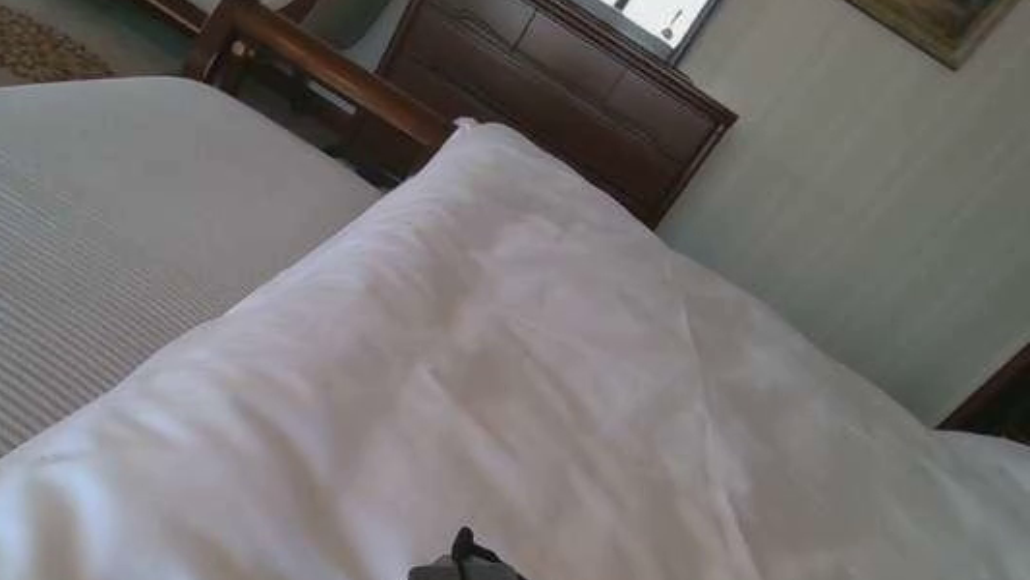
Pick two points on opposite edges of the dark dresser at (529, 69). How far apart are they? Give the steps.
True span ≈ 112.6 cm
Opposite edges: (413, 0), (694, 169)
Span in pixels = √((694 − 413)² + (169 − 0)²) = 328 px
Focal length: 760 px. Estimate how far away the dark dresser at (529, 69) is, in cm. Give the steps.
Distance = focal length × true span / span in pixels = 760 × 112.6 / 328 = 260.9 cm
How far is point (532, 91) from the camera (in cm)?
262.4
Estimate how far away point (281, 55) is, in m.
1.328
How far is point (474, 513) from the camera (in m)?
0.345
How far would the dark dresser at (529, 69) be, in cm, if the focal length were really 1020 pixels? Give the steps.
Distance = focal length × true span / span in pixels = 1020 × 112.6 / 328 = 350.2 cm
